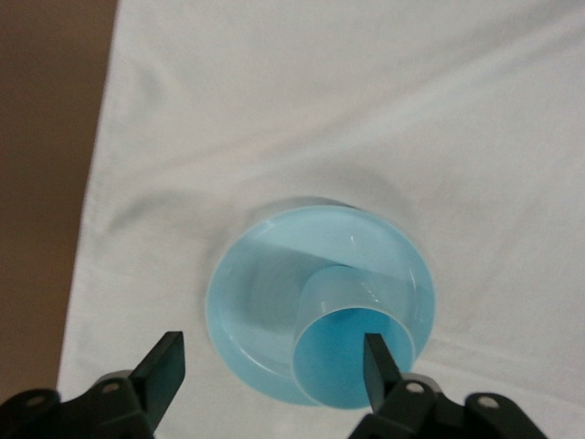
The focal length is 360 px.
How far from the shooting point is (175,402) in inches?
13.01

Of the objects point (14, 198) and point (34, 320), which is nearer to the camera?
point (14, 198)

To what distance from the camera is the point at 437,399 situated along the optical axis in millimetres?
106

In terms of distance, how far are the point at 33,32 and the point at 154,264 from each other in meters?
0.180

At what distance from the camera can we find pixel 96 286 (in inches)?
11.51

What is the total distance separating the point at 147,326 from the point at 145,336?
0.035ft

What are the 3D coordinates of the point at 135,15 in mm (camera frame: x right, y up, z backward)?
(-106, 138, -233)

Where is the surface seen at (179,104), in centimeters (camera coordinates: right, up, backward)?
(-8.2, 8.4, -25.0)

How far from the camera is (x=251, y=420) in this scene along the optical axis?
13.27 inches

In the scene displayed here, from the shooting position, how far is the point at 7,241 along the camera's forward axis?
280 mm

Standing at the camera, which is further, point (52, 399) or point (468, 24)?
point (468, 24)

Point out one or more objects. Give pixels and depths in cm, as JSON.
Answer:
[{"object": "plate", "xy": [265, 292], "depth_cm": 28.9}]

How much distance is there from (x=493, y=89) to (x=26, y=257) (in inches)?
14.96

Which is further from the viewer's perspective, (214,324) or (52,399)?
(214,324)

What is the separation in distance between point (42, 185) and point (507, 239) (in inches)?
14.37

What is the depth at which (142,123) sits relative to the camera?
254 mm

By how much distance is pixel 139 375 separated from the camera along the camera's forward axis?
0.118 meters

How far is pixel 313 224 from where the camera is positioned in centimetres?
27.2
